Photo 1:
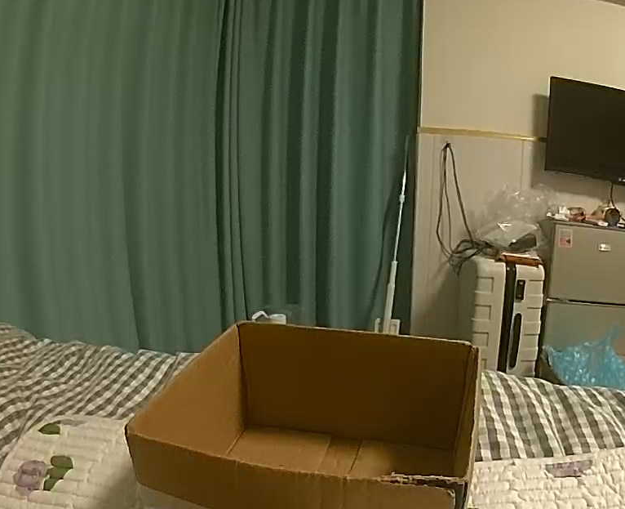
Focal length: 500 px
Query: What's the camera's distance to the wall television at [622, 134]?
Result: 1.88 m.
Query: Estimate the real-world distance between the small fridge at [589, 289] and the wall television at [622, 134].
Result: 0.77 m.
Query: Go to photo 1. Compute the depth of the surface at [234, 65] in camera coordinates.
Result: 2.28 m.
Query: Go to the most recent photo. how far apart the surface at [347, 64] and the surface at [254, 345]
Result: 2.03 m.
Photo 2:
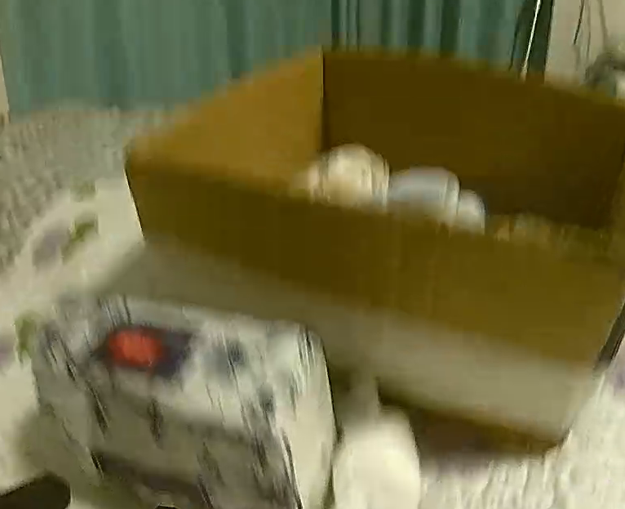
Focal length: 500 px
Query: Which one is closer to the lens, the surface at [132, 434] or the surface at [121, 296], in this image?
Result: The surface at [132, 434].
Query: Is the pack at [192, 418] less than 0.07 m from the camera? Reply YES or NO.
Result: NO.
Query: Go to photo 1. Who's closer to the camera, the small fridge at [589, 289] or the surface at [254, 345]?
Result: The surface at [254, 345].
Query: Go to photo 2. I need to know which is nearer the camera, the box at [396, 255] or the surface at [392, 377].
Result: The box at [396, 255].
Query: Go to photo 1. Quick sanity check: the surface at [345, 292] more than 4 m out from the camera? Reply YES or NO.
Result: NO.
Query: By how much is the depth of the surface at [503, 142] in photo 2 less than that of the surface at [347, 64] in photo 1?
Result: 1.92 m.
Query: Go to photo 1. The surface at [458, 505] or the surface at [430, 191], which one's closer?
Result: The surface at [458, 505].
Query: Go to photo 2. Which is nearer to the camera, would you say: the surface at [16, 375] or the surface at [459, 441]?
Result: The surface at [459, 441].
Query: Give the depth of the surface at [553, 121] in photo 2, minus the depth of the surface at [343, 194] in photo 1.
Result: -2.02 m.
